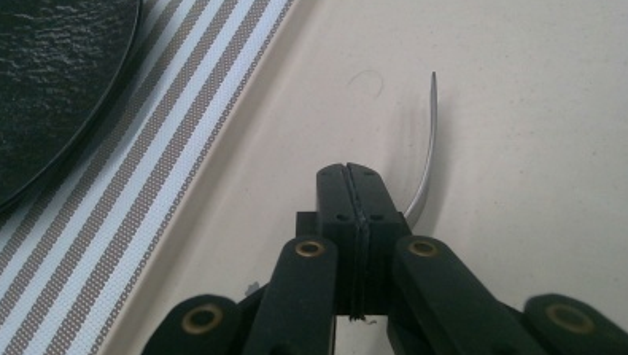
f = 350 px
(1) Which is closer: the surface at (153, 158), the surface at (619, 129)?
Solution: surface at (619, 129)
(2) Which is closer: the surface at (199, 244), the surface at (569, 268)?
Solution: surface at (569, 268)
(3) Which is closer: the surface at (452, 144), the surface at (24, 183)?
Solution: surface at (452, 144)
